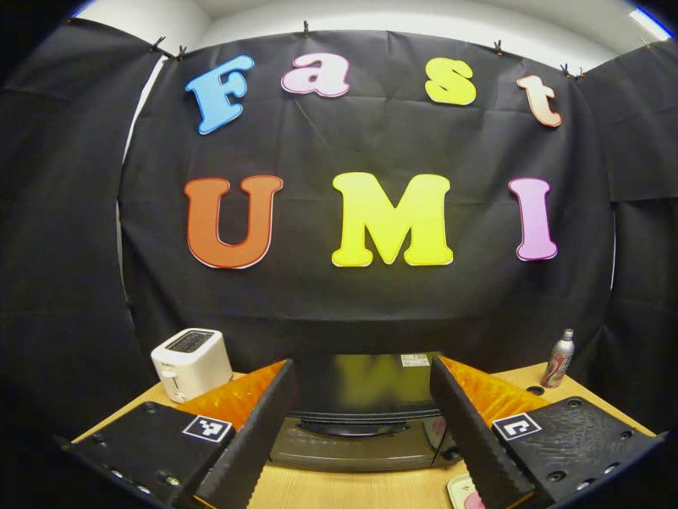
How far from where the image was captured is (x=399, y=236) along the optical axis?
0.718 metres

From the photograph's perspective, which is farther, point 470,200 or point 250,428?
point 470,200

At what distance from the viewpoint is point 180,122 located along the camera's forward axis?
69.1 centimetres

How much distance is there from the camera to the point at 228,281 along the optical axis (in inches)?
28.13

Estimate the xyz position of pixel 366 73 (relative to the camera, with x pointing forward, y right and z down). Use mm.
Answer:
(695, 70, -674)

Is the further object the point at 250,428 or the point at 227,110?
the point at 227,110

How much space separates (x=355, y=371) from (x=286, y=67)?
987 millimetres

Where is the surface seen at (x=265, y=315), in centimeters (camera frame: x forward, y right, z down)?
(71.6, -20.7, 19.1)

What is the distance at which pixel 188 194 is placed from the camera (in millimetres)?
708

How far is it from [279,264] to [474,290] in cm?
55.1

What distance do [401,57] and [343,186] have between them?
2.005 ft

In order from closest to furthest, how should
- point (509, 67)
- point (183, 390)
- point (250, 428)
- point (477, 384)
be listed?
point (250, 428), point (477, 384), point (183, 390), point (509, 67)

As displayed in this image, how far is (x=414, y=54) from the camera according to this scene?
688 mm

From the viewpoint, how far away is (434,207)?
71.4cm

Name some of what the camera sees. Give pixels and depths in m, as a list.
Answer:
- electric oven [357, 412]: 0.281 m

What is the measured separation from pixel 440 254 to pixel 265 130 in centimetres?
65.7

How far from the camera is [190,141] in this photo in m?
0.698

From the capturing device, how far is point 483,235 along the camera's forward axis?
694 millimetres
